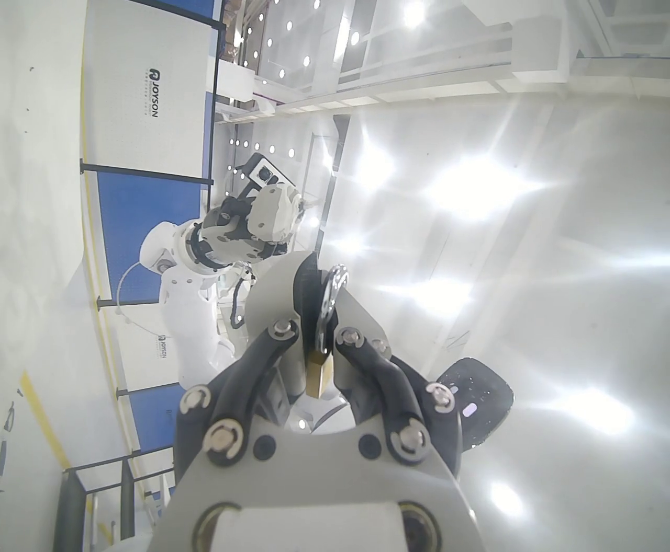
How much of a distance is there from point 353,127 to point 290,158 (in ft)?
10.338

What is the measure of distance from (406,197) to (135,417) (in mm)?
6711

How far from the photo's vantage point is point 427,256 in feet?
18.114

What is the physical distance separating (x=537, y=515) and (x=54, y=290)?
257.15 inches

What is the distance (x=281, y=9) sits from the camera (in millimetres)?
9049

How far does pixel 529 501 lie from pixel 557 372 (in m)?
2.285

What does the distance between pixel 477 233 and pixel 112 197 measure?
5571mm

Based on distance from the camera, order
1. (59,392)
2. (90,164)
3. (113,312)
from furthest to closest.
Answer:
(113,312), (90,164), (59,392)

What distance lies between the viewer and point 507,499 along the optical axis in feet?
13.318

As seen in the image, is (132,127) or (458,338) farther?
(458,338)

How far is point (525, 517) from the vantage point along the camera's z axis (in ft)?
12.492

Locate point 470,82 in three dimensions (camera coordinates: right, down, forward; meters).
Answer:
(2.694, -3.582, 4.378)

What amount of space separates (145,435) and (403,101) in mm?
8715

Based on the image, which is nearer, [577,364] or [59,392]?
[59,392]

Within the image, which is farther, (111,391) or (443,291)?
(443,291)

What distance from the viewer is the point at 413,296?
18.941ft

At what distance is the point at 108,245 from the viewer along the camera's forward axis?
250.8 cm

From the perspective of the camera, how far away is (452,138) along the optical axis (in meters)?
5.128

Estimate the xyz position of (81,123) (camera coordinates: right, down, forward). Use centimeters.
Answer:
(-215.4, -135.7, 202.7)

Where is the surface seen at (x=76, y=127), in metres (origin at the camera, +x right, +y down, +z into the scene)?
(-0.441, -0.263, 0.404)

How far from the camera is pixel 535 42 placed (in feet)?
10.462

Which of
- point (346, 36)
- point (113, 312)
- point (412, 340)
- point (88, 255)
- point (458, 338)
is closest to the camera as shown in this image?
point (88, 255)

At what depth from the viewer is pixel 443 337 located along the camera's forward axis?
525.1 centimetres
